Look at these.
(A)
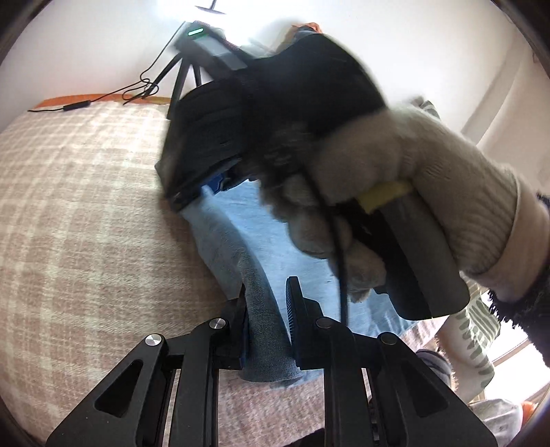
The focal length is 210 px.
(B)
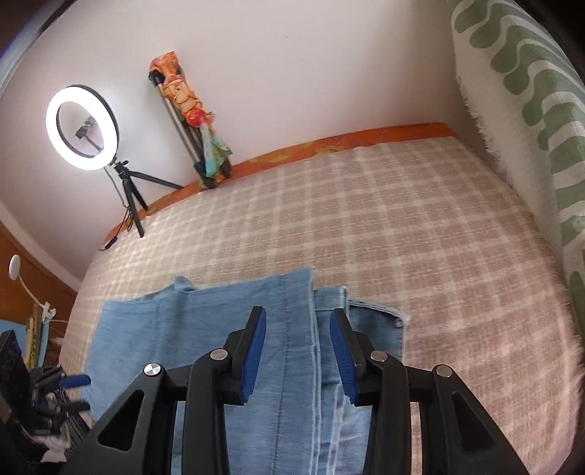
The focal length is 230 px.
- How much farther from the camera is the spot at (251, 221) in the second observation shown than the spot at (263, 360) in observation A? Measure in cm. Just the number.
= 24.6
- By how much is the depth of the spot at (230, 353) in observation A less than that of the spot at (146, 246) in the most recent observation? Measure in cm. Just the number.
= 36.5
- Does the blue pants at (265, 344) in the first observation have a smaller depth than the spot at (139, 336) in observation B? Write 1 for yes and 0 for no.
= 1
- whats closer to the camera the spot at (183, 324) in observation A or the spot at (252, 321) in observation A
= spot at (252, 321) in observation A
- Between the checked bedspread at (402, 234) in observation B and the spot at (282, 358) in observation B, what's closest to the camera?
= spot at (282, 358) in observation B
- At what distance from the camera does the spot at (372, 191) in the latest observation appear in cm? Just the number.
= 29.0
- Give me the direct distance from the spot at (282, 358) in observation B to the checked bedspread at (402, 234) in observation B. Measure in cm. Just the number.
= 18.3
